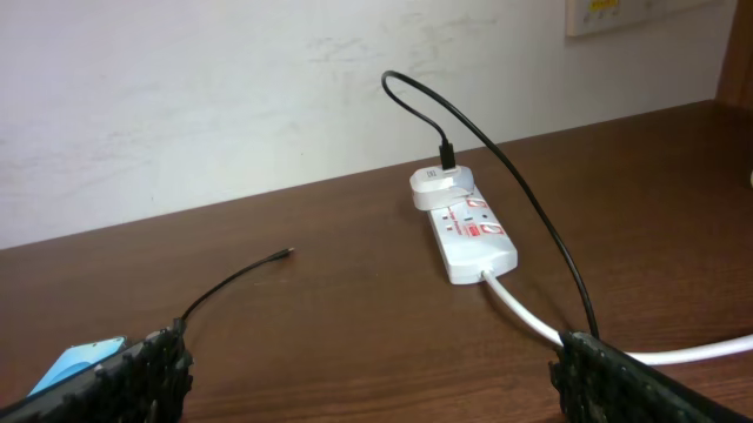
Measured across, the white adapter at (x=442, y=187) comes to 46 mm.
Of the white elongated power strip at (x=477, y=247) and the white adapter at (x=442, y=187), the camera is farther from the white adapter.
